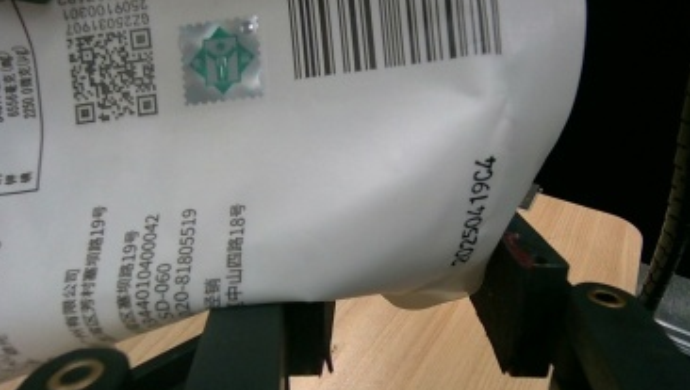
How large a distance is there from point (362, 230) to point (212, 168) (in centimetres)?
2.3

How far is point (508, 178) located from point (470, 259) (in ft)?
0.049

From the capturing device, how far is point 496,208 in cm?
6.2

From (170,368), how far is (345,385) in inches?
6.03

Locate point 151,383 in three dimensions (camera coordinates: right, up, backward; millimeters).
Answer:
(-29, -28, -62)

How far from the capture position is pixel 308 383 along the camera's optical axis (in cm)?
20.0

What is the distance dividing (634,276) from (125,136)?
12.01 inches

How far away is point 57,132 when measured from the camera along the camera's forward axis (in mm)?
60

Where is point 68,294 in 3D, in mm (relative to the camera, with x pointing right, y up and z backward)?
(-38, -14, -57)

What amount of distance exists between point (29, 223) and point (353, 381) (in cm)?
17.4

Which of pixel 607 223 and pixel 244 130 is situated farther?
pixel 607 223

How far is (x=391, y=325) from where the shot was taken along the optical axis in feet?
0.755

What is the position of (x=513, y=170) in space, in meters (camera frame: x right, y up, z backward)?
(0.025, 0.004, -0.060)

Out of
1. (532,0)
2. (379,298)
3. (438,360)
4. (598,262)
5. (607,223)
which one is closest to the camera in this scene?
(532,0)

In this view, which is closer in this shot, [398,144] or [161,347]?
[398,144]

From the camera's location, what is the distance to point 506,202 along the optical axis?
6.2cm

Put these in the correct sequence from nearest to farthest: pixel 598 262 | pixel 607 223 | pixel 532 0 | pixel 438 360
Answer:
pixel 532 0 < pixel 438 360 < pixel 598 262 < pixel 607 223

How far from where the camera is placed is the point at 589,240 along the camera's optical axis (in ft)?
0.956

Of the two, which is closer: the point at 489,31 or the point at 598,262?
the point at 489,31

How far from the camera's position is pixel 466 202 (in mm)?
59

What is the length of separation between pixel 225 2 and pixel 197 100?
0.047 ft

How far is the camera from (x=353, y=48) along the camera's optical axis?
5.8 cm

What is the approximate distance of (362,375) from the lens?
0.665 feet
